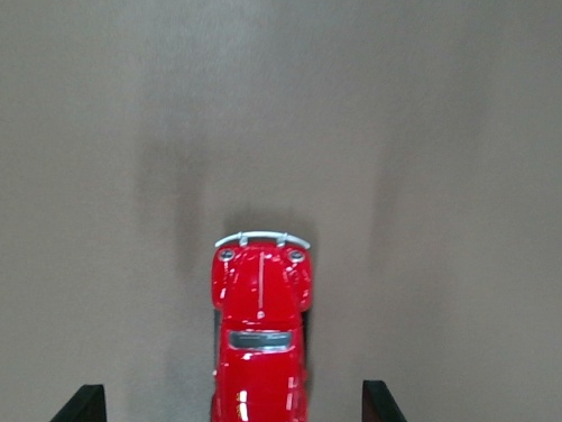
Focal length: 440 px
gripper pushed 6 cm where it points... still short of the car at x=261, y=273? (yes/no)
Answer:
no
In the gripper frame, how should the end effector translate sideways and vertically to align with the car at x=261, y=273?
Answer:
right by 1.0 cm, up by 4.0 cm
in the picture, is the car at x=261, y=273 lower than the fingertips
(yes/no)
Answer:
no
